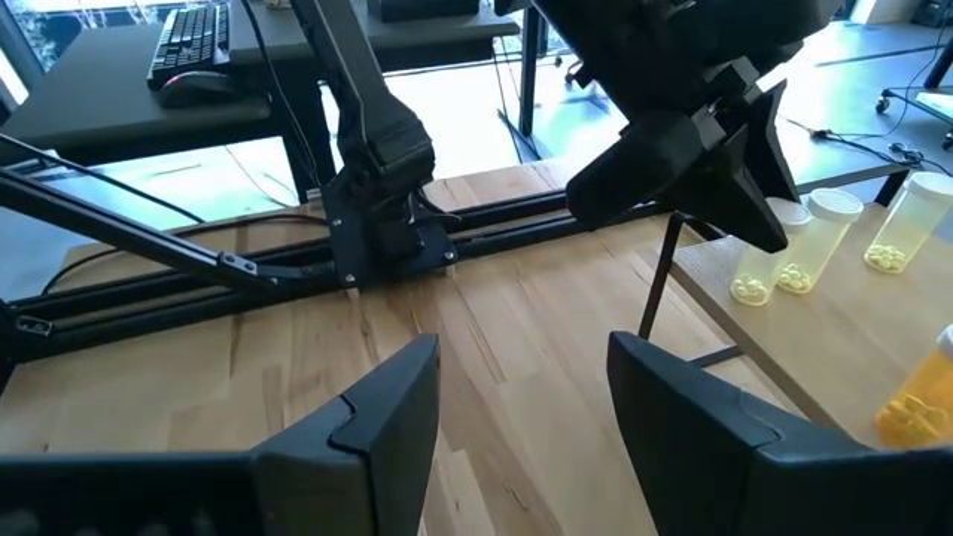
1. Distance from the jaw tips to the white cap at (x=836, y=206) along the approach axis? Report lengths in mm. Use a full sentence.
The approach depth from the fingertips to the white cap at (x=836, y=206) is about 165 mm.
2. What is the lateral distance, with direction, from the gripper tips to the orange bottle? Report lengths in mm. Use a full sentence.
With respect to the gripper tips, the lateral displacement of the orange bottle is 182 mm to the right.
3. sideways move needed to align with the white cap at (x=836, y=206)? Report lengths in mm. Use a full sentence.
The lateral move that lines the hand up with the white cap at (x=836, y=206) is 184 mm to the right.
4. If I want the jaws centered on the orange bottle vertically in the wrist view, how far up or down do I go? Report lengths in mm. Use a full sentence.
In the gripper frame, the orange bottle's up/down displacement from the approach line is 82 mm down.
